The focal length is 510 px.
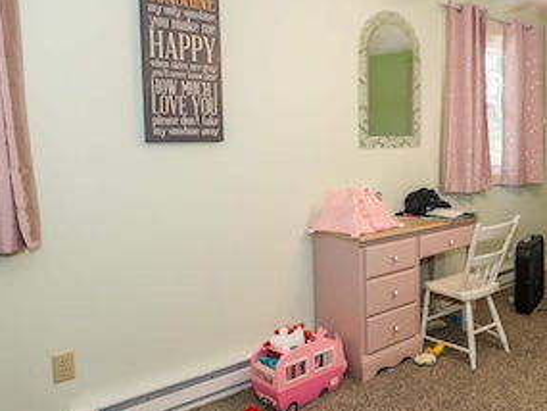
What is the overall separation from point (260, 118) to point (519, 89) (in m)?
2.27

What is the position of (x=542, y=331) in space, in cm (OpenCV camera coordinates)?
(169, 80, 298)

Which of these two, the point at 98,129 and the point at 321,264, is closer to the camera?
the point at 98,129

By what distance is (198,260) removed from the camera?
8.50 feet

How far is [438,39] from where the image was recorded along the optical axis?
3.32 m

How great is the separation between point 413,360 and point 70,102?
2.04m

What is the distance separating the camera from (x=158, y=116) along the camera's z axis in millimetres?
2382

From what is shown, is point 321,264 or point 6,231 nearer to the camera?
point 6,231

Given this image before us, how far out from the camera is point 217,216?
103 inches

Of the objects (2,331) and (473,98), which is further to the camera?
(473,98)

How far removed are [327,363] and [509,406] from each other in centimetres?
88

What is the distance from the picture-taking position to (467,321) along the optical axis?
2.59m

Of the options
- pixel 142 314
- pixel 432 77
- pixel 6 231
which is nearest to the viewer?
pixel 6 231

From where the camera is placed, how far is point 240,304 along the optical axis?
2724mm

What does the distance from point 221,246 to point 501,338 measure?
5.24 feet

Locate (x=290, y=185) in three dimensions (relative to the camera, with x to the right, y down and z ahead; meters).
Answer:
(0.12, -0.11, 2.81)

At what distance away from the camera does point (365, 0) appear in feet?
9.71

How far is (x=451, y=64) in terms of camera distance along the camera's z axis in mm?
3308

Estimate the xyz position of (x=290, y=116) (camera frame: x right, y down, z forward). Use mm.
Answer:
(113, -480, 2764)

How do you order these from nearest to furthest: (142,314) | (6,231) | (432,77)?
(6,231), (142,314), (432,77)

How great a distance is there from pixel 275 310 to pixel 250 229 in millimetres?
462

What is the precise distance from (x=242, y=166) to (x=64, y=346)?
3.44ft

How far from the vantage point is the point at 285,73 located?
272 cm
